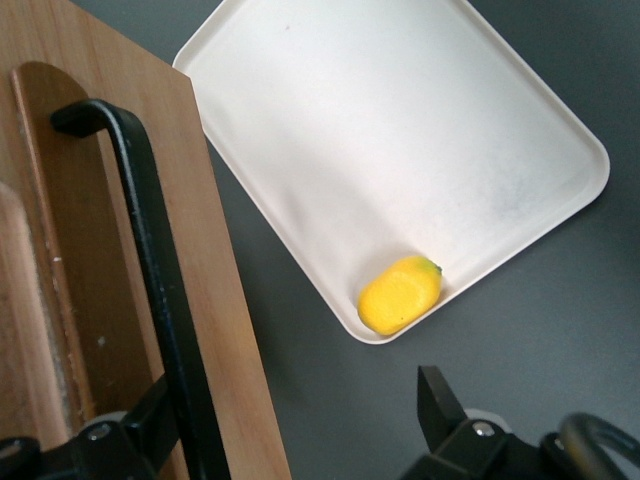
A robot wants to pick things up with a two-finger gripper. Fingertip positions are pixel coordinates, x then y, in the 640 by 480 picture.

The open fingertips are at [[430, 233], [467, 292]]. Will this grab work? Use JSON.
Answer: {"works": false, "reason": "slips"}

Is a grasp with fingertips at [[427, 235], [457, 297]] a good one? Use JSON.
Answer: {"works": false, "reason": "slips"}

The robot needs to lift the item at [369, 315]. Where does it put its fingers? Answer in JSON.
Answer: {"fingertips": [[377, 260], [425, 323]]}

